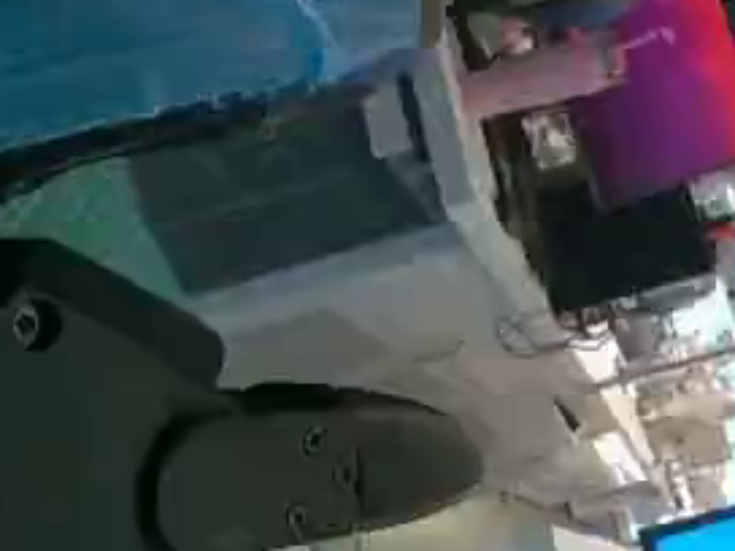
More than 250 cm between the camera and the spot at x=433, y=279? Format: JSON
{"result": false}
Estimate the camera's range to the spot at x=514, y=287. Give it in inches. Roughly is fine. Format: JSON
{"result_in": 79}
